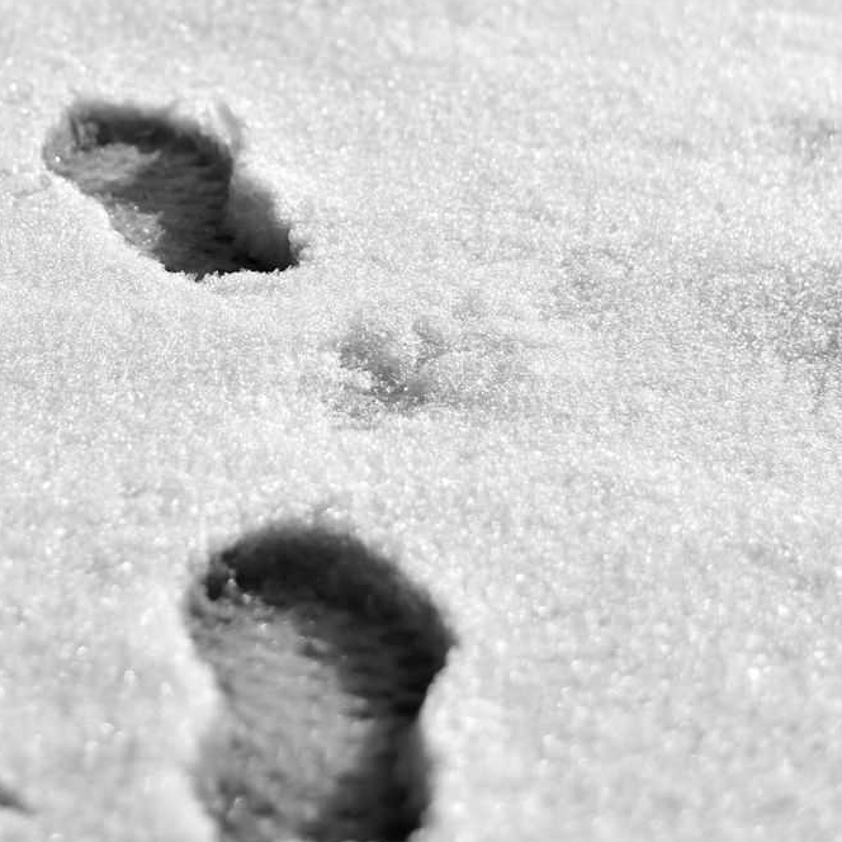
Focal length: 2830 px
[INFO] est. distance the deep footprint @ (316,691) to pixel (781,620): 0.9 feet.
[INFO] depth of the deep footprint @ (316,691): 5.5 feet.
[INFO] pixel (377,173) or pixel (781,620) farther away: Pixel (377,173).
[INFO] pixel (75,590) distance from viewpoint: 5.5 feet.
[INFO] depth reading for pixel (785,469): 5.9 feet.
